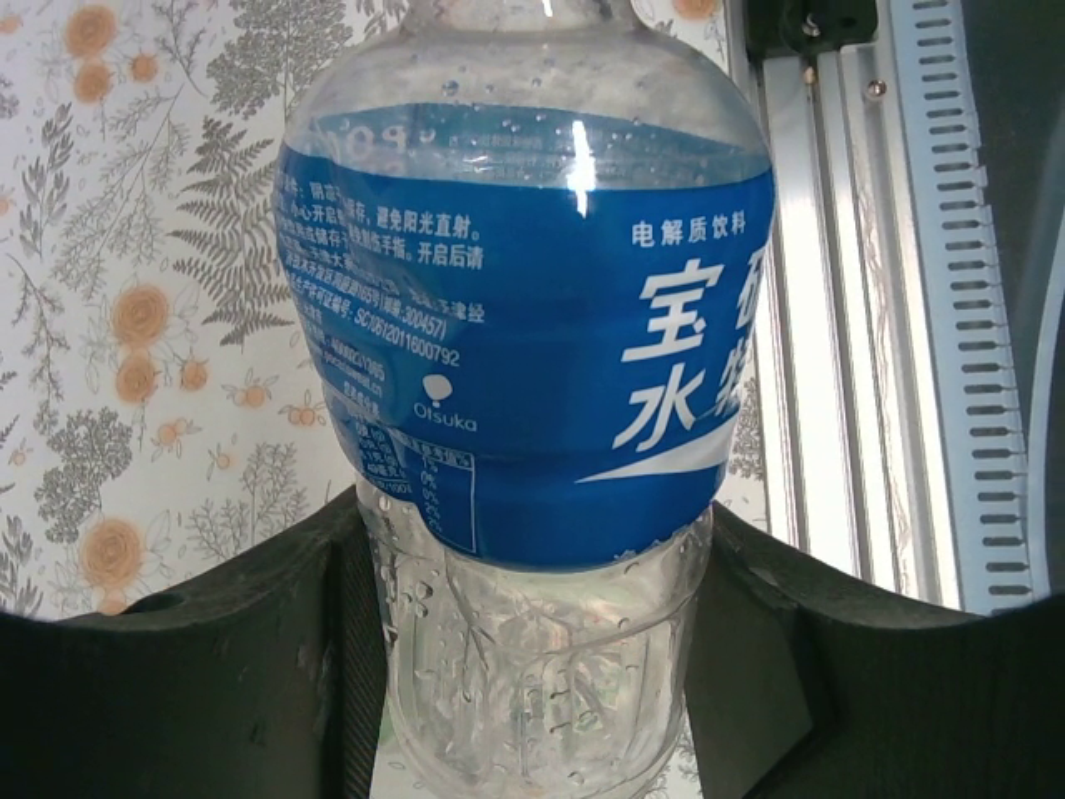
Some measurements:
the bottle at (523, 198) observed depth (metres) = 0.06
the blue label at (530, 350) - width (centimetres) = 5
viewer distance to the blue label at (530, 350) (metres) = 0.06
